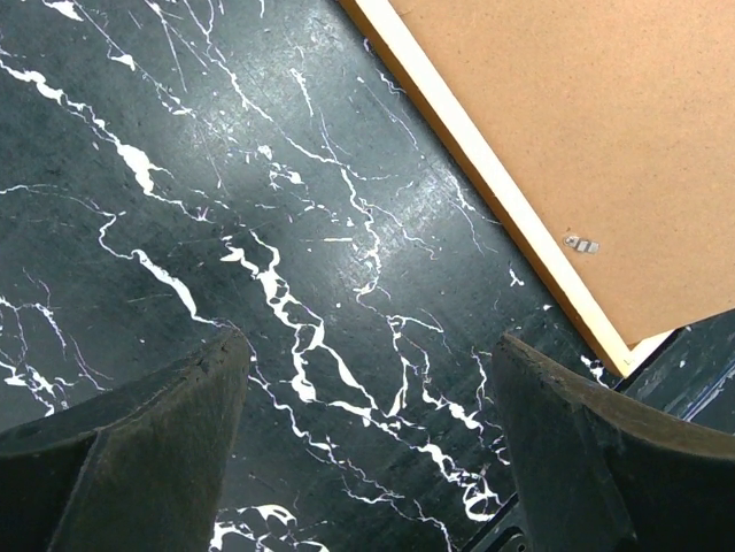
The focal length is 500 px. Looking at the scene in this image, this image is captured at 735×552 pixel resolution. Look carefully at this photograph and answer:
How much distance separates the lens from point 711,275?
1.020ft

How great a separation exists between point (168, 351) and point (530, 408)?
0.773 ft

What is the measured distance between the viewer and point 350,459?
0.334m

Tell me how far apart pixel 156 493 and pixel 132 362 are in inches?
8.66

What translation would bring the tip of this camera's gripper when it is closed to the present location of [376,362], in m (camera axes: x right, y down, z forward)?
(0.006, 0.038, 0.177)

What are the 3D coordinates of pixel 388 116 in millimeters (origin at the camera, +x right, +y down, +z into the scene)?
(13, -95, 298)

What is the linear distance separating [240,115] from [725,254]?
0.992 feet

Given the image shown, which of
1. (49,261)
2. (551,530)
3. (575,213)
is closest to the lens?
(551,530)

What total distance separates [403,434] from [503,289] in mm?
121

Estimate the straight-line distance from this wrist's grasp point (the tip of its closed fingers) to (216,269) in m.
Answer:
0.167

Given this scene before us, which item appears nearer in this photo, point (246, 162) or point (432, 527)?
point (246, 162)

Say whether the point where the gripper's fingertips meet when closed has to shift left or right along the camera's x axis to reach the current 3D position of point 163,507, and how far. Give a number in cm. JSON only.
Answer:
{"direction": "left", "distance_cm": 3.8}

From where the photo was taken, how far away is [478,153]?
307mm

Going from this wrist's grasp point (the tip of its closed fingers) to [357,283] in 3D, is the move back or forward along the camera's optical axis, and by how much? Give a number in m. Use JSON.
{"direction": "forward", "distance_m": 0.163}

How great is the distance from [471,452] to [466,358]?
73 millimetres

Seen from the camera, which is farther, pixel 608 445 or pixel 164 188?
pixel 164 188

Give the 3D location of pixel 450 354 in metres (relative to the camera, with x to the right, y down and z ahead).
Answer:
(0.057, 0.054, 0.339)

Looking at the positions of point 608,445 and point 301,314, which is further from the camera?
point 301,314

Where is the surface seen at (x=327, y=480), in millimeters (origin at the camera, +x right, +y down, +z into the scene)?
(-27, 137, 333)

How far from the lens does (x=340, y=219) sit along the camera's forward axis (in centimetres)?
30.2

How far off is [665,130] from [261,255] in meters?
0.239

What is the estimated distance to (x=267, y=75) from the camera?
0.277m

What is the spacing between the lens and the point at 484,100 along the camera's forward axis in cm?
29.6

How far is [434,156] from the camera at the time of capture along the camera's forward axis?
12.21 inches

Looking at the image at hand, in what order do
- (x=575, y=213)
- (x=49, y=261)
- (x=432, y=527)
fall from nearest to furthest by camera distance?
(x=49, y=261)
(x=575, y=213)
(x=432, y=527)

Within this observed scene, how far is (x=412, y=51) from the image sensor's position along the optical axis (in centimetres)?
28.4

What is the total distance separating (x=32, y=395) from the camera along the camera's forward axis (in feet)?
0.904
